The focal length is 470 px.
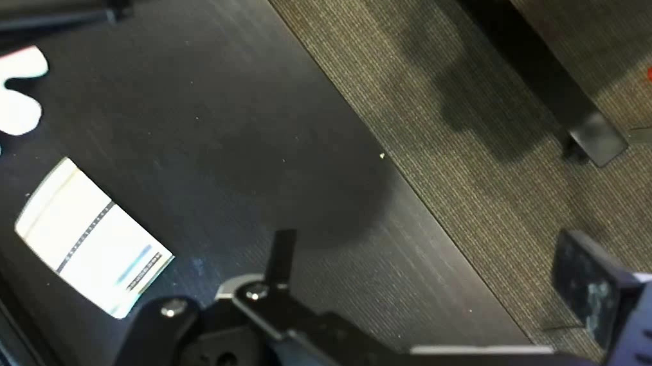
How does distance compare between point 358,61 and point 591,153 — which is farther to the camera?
point 358,61

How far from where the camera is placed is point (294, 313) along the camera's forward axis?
105 mm

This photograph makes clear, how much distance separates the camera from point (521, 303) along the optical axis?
3.773ft

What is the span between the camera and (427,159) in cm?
114.9

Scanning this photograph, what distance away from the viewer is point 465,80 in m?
1.118

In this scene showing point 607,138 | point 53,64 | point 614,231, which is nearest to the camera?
point 53,64

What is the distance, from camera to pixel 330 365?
8.3cm

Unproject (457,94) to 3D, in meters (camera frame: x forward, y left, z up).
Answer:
(1.124, -0.314, 0.212)

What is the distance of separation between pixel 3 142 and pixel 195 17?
0.243 meters

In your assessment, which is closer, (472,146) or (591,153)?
(591,153)

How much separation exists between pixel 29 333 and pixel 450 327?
0.437m

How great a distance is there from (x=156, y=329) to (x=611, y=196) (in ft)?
4.020

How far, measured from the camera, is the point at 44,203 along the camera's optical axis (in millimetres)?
496

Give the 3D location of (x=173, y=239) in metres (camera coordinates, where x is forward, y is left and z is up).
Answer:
(0.486, 0.155, -0.058)

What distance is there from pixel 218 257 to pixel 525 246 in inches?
35.02

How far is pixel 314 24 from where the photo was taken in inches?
45.68

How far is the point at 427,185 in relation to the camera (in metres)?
1.155

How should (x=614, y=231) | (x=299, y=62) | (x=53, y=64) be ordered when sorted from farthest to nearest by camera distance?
(x=614, y=231) → (x=53, y=64) → (x=299, y=62)

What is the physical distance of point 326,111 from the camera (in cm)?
45.3

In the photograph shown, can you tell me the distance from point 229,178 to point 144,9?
0.597 feet

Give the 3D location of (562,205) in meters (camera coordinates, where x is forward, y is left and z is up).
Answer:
(1.114, -0.567, -0.053)

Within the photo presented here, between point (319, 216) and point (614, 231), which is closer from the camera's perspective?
point (319, 216)

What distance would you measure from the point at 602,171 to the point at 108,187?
1.063 meters
